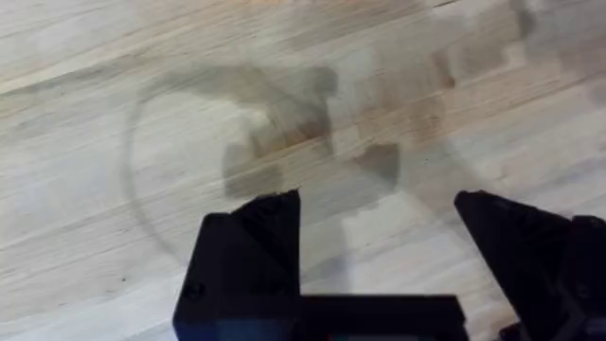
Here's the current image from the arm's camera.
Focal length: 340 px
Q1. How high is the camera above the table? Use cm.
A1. Approximately 37.0 centimeters.

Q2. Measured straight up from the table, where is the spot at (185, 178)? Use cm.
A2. Approximately 0.0 centimeters.

